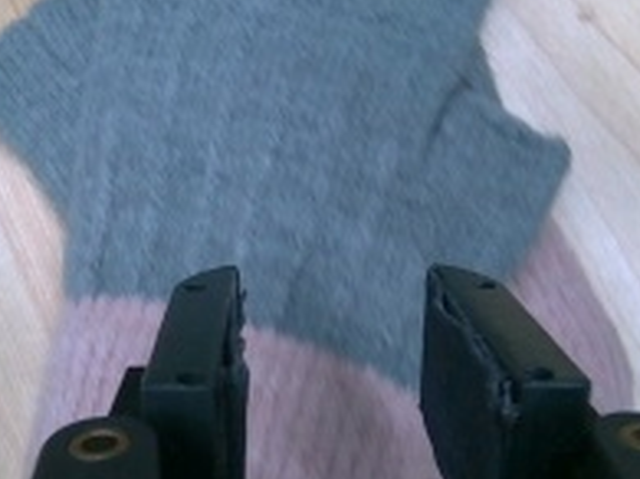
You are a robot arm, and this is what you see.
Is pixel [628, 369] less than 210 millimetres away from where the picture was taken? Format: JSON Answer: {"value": true}
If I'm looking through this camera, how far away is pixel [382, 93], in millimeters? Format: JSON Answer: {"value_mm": 170}
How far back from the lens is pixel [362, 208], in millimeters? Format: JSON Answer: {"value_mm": 163}
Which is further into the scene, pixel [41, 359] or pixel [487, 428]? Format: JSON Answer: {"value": "pixel [41, 359]"}
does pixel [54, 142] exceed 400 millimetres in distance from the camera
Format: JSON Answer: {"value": false}
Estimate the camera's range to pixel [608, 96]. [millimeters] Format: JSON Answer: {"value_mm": 178}
